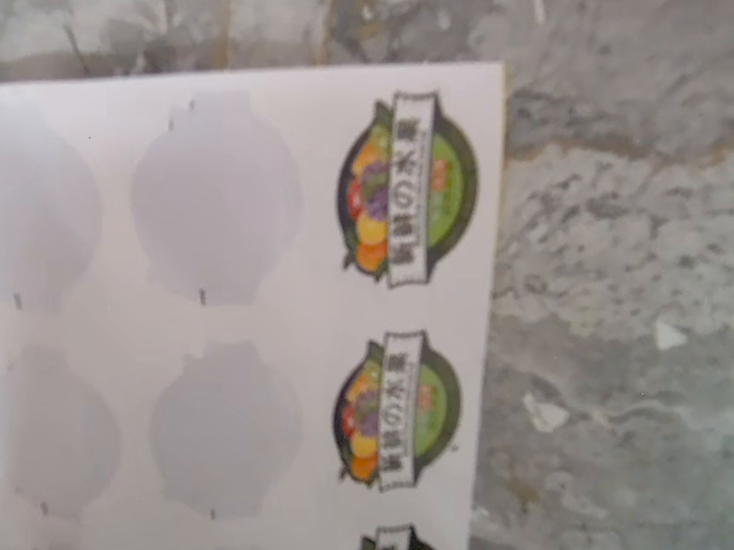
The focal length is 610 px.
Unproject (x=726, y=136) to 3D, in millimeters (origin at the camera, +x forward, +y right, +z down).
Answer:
(96, 45, -17)

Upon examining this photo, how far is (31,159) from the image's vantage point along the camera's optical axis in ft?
0.235

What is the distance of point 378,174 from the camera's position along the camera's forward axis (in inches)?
3.28

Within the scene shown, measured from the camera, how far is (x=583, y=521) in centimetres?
10.3

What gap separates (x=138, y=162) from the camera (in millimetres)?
75

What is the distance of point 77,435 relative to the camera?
79 mm

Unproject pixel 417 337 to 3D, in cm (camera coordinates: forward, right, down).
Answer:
(8.9, 0.6, 0.8)

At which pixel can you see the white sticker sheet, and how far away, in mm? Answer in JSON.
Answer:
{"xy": [222, 425], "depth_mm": 84}

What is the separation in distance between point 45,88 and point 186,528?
0.061 meters

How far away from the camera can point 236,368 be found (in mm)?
83

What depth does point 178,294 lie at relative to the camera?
0.079 meters

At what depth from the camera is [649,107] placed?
0.303 ft

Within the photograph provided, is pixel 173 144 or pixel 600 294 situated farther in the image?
pixel 600 294

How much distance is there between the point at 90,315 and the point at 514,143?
61 millimetres

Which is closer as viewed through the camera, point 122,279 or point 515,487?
point 122,279

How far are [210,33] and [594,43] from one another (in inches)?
1.94
